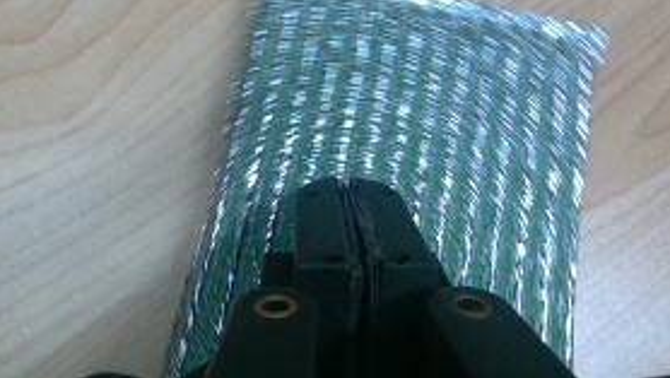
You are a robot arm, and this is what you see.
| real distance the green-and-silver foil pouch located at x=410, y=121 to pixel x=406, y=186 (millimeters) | 18 |
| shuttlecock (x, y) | Not found. |
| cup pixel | Not found. |
